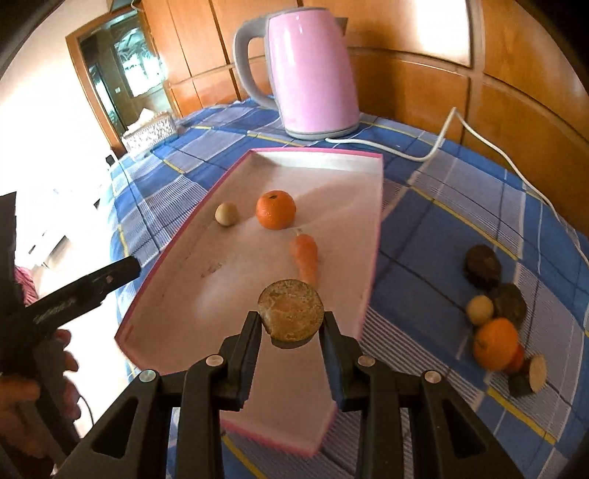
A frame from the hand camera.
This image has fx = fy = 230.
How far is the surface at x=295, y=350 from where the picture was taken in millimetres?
The camera is 151 millimetres from the surface at x=295, y=350.
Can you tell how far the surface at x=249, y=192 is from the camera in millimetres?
272 millimetres from the camera.
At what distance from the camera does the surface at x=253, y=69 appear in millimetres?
Depth: 531 millimetres.
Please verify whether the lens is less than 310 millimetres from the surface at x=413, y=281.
Yes.
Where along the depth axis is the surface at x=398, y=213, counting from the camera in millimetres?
216 millimetres from the camera.
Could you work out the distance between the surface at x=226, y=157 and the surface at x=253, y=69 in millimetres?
It comes to 451 millimetres.
